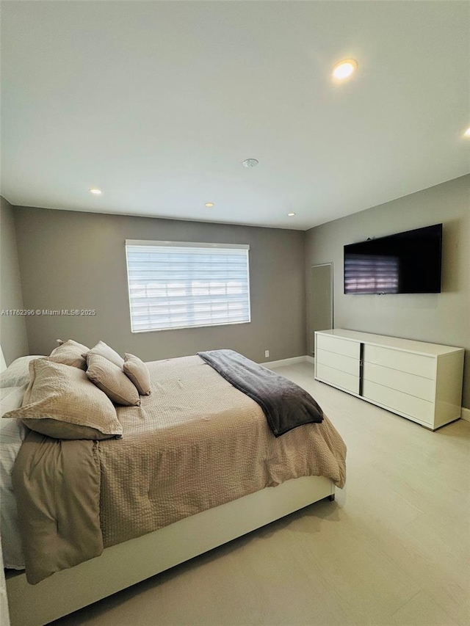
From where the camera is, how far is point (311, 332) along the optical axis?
480cm

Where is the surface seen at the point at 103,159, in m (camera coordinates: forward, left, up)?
(2.05, 1.09, 1.26)

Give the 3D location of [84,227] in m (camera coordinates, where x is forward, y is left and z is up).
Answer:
(3.29, 2.00, 1.13)

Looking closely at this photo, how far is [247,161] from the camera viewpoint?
2.12m

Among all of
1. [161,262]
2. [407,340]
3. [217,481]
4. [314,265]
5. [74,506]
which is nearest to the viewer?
[74,506]

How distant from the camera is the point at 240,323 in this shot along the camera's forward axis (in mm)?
4340

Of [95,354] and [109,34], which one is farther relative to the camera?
[95,354]

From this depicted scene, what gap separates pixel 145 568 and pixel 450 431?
2852mm

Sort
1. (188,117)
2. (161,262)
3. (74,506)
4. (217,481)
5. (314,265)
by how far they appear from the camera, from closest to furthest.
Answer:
1. (74,506)
2. (217,481)
3. (188,117)
4. (161,262)
5. (314,265)

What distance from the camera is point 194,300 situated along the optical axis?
158 inches

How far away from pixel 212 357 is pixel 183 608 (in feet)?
5.75

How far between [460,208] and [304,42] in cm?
247

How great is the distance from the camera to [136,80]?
4.27 feet

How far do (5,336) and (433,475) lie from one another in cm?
405

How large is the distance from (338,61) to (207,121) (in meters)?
0.80

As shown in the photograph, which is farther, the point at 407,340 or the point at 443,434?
the point at 407,340

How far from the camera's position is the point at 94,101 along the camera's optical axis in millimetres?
1435

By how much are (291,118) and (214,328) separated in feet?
9.98

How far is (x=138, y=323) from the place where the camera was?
12.1ft

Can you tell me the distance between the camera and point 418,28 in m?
1.09

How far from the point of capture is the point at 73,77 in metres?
1.27

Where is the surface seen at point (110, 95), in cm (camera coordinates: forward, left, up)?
(140, 70, 122)
